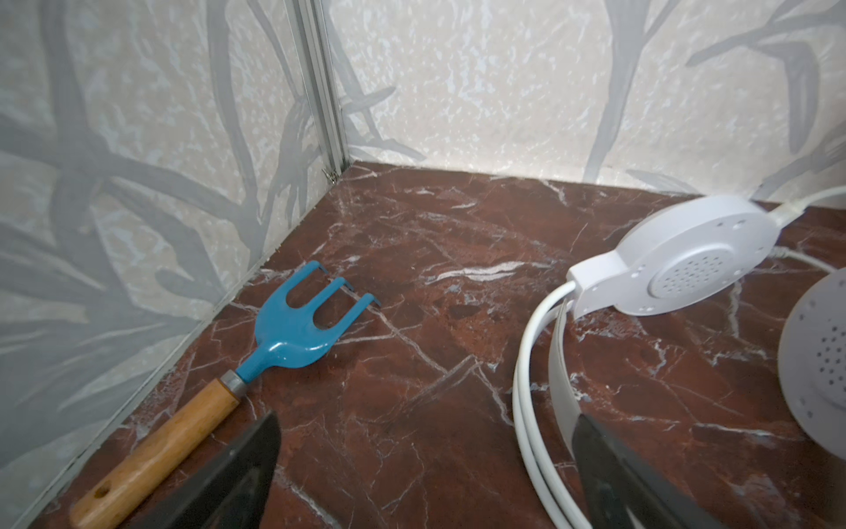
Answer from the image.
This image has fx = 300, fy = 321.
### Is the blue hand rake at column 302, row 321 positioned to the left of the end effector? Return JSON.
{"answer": true}

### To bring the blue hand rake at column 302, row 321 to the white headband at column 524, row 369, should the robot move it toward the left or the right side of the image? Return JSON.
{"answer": "right"}

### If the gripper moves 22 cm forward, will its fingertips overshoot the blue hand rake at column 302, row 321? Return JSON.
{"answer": true}

